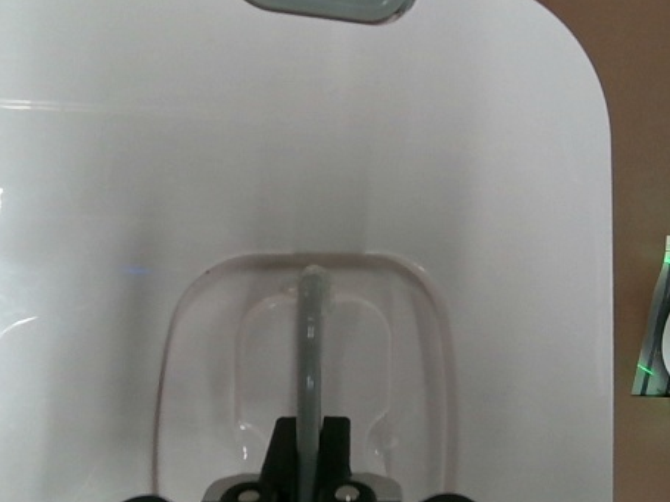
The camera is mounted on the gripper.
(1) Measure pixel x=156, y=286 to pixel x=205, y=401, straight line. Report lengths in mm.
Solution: ~44 millimeters
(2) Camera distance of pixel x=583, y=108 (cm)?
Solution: ~20.4 centimeters
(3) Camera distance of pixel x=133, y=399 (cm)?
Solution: ~19.6 centimeters
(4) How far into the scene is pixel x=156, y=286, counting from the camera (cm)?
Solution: ~19.7 centimeters
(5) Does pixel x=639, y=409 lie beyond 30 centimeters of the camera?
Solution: Yes
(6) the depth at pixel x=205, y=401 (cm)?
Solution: ~20.1 centimeters
